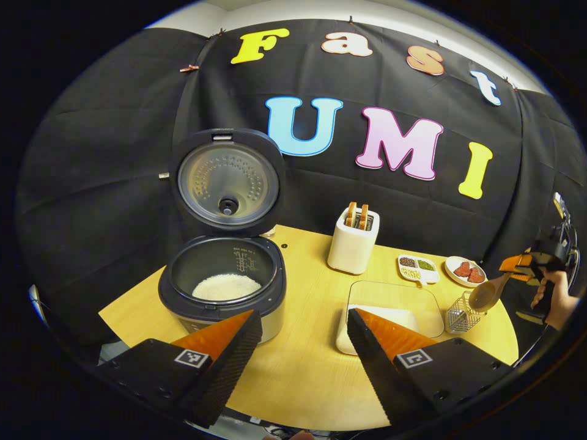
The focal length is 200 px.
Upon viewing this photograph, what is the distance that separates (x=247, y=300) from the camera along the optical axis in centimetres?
26.5

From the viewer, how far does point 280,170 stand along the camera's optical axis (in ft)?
1.105

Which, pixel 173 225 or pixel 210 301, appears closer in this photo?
pixel 210 301

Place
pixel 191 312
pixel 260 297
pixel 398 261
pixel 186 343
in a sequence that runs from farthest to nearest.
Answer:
pixel 398 261 → pixel 260 297 → pixel 191 312 → pixel 186 343

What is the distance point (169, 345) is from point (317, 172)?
79.1 cm

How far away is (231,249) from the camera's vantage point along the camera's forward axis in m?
0.430

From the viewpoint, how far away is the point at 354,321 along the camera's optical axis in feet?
0.390

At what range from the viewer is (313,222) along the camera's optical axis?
2.813ft

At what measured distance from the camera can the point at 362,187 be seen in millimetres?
751

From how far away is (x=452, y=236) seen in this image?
0.688 m

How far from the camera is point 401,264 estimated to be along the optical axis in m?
0.591

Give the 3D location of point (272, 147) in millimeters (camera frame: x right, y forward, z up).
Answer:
(-37, 305, 137)

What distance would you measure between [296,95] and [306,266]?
782 mm

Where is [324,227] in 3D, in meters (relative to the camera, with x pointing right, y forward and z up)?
(0.139, 0.852, -0.038)

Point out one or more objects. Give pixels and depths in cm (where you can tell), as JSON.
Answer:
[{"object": "rice cooker", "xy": [223, 294], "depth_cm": 38.2}, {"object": "wire chopstick holder", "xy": [459, 316]}]

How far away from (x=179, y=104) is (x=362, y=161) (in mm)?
1000

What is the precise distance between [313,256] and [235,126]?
2.461 feet

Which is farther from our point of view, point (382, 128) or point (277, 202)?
point (382, 128)
